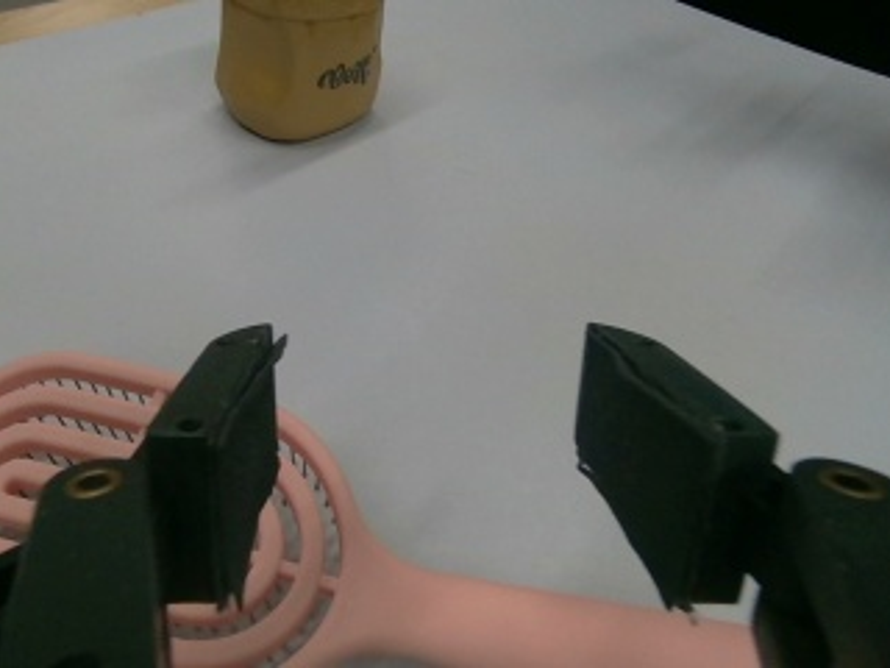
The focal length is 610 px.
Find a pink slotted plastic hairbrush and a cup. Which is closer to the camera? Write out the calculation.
Pink slotted plastic hairbrush: at (346, 605), depth ≈ 13.7 cm
Cup: at (301, 45), depth ≈ 27.0 cm
Comparison: 13.7 < 27.0
Answer: pink slotted plastic hairbrush
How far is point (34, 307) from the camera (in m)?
0.218
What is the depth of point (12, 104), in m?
0.306
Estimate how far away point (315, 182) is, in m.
0.286
